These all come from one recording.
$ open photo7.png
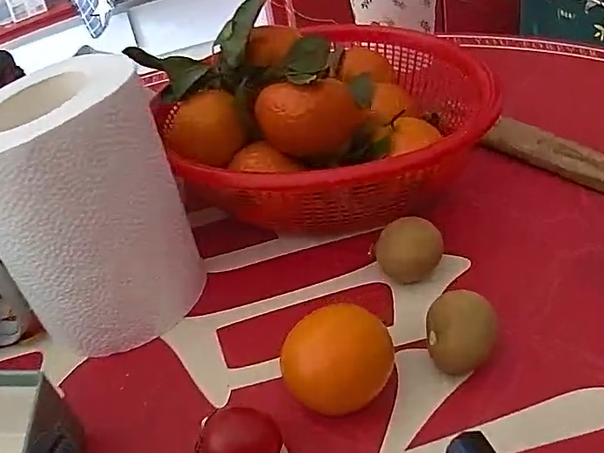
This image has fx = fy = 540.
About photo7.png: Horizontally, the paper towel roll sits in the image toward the left.
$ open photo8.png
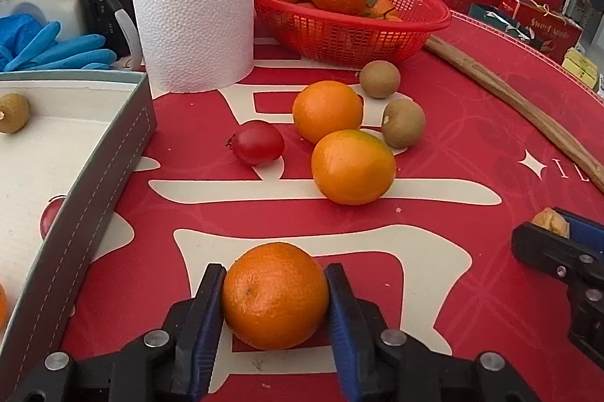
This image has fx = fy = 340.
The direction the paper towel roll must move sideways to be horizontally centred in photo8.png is right.
